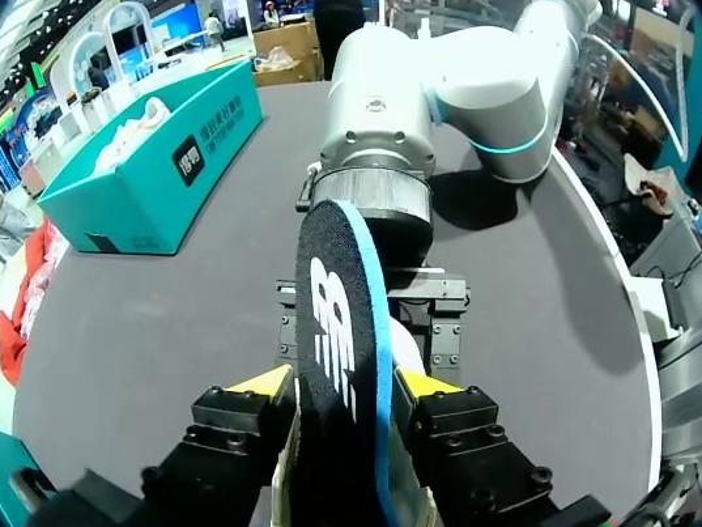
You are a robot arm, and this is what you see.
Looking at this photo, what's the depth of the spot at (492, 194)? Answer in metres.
0.344
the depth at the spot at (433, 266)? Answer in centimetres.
27.8
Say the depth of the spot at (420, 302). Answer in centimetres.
17.8
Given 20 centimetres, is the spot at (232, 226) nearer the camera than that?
no
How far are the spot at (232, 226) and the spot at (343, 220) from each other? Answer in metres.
0.270
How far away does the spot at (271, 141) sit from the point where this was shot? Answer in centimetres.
44.7
